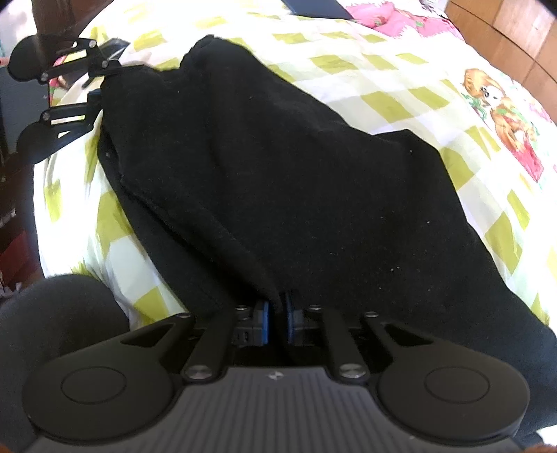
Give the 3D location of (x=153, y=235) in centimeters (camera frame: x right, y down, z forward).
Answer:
(-7.8, 0.1, 15.4)

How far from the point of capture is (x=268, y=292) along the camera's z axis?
0.415 ft

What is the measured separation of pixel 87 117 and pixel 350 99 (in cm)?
29.3

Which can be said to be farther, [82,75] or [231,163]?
[82,75]

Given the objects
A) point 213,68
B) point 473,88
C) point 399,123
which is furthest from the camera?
point 473,88

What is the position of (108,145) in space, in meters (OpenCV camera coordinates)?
(-0.139, -0.074, 0.175)

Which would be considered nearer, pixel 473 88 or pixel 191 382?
pixel 191 382

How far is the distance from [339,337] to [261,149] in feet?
0.447

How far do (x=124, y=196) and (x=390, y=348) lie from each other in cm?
18.3

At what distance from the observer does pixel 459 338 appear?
0.446ft

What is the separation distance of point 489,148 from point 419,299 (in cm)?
32.5

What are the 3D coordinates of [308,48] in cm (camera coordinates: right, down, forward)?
(5.3, -29.3, 33.3)

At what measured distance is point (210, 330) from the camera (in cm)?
7.7

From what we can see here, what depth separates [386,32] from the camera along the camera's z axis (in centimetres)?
46.0

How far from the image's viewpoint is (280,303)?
12.5 centimetres

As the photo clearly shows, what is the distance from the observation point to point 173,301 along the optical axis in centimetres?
16.5

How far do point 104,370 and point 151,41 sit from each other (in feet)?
1.550

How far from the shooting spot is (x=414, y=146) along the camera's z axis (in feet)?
0.585

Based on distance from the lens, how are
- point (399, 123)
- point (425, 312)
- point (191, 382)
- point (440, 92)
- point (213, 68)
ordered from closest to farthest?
point (191, 382) → point (425, 312) → point (213, 68) → point (399, 123) → point (440, 92)

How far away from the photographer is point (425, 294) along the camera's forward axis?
144mm

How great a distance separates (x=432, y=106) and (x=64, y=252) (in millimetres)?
506

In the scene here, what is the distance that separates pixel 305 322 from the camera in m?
0.097

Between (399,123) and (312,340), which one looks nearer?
(312,340)
